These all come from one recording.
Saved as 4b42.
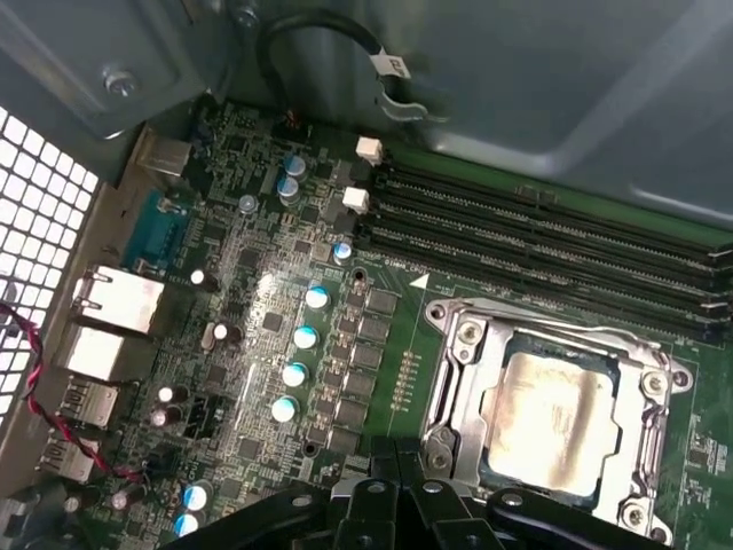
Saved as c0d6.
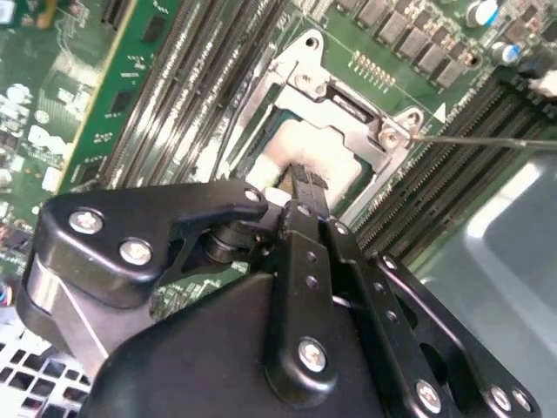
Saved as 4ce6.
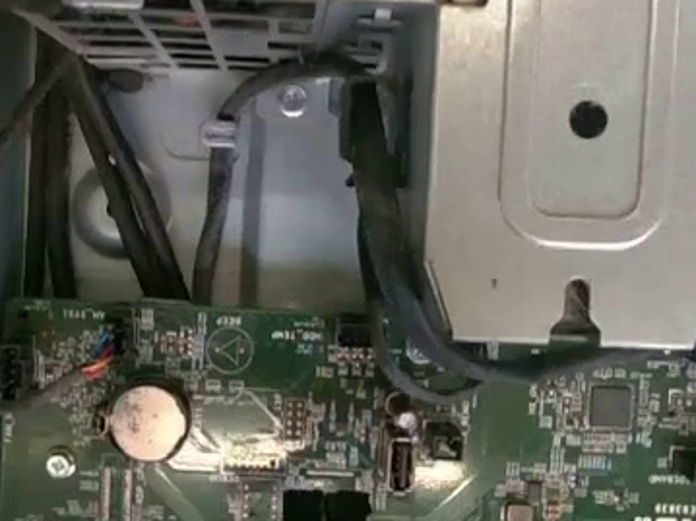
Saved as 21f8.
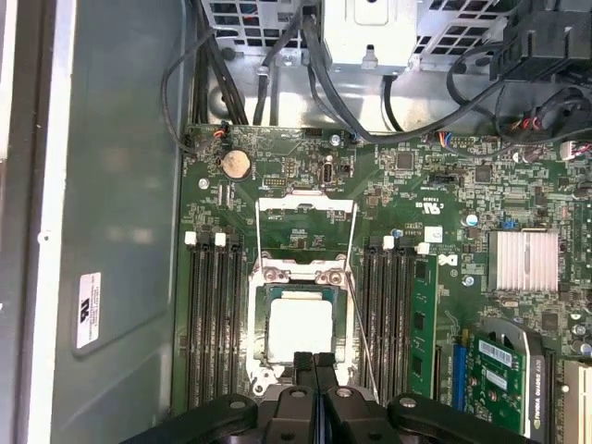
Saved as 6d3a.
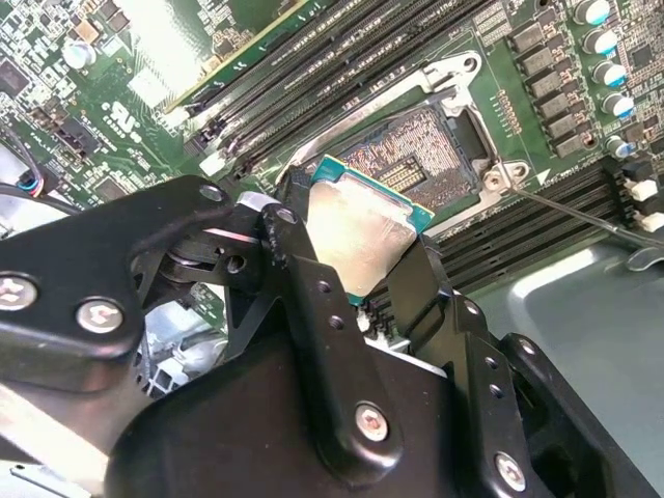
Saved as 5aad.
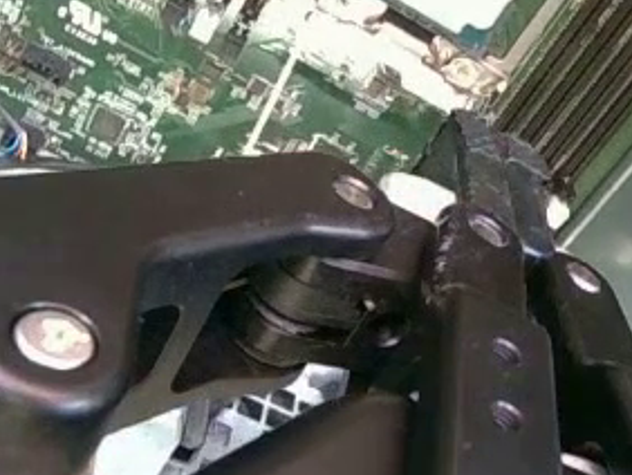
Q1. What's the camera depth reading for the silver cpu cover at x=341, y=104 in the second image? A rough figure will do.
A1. 146 mm

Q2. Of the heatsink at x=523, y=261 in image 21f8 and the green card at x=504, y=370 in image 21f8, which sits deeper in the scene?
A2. the heatsink

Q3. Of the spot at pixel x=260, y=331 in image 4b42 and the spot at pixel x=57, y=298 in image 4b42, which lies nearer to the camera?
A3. the spot at pixel x=57, y=298 in image 4b42

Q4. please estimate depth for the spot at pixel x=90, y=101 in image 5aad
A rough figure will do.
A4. 323 mm

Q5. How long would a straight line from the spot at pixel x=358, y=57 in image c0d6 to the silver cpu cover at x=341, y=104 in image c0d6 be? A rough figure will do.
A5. 20 mm

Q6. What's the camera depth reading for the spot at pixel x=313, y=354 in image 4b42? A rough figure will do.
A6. 168 mm

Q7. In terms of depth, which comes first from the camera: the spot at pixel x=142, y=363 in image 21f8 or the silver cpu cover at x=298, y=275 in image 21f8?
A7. the spot at pixel x=142, y=363 in image 21f8

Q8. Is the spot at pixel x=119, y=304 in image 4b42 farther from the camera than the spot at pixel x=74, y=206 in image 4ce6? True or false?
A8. false

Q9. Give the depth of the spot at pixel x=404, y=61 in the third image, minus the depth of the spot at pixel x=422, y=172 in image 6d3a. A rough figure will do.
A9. -57 mm

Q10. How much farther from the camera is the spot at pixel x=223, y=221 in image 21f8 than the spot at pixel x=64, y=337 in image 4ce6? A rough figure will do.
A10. 68 mm

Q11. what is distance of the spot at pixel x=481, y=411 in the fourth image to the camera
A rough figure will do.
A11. 229 mm

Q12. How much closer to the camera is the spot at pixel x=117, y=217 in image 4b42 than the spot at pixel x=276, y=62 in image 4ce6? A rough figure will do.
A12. 33 mm

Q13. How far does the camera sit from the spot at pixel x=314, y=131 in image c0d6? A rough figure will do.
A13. 149 mm

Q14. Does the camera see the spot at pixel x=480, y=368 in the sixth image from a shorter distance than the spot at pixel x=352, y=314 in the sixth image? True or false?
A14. true

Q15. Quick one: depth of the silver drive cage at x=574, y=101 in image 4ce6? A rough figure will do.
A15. 122 mm

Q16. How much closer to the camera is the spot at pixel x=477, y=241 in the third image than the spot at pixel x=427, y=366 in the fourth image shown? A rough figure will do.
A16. 112 mm

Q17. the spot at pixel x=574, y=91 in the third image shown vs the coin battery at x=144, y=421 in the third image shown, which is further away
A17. the coin battery at x=144, y=421 in the third image shown

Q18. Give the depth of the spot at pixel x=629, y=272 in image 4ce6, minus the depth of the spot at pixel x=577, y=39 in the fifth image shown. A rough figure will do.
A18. -35 mm

